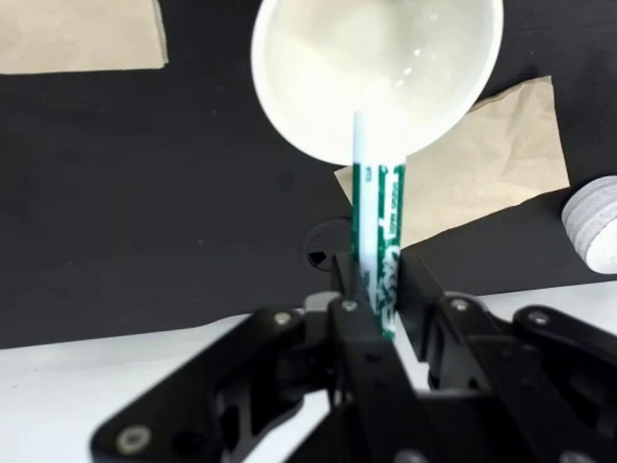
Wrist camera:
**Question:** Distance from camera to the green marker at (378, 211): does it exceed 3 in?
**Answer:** yes

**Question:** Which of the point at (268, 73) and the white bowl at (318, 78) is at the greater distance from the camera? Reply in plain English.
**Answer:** Of the pair the point at (268, 73) and the white bowl at (318, 78), the one farther out is the white bowl at (318, 78).

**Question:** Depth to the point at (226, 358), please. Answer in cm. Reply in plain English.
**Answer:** From the lens, the point at (226, 358) is about 10.3 cm away.

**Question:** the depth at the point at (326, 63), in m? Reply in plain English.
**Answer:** The range from the camera to the point at (326, 63) is 0.288 m.

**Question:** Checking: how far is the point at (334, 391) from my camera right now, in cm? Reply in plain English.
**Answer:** From the lens, the point at (334, 391) is about 12.1 cm away.

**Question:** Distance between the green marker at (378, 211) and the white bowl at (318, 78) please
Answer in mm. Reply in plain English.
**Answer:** distance from the green marker at (378, 211) to the white bowl at (318, 78) is roughly 160 mm

